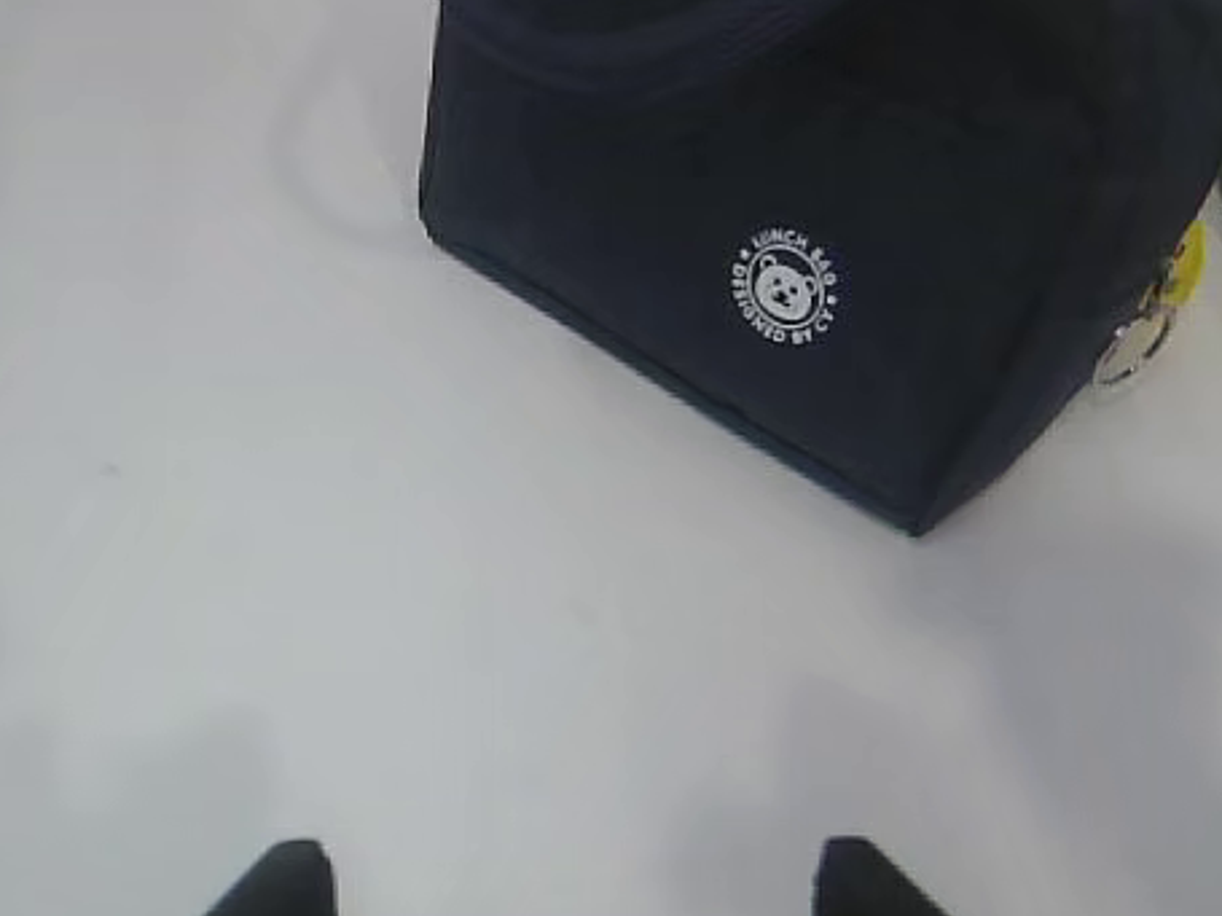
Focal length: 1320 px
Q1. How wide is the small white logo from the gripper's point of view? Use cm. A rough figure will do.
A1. 3cm.

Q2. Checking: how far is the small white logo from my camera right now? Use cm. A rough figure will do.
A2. 36cm.

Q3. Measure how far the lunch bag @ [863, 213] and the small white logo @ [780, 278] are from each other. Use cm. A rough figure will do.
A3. 3cm.

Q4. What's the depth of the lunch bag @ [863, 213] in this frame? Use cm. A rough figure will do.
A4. 33cm.

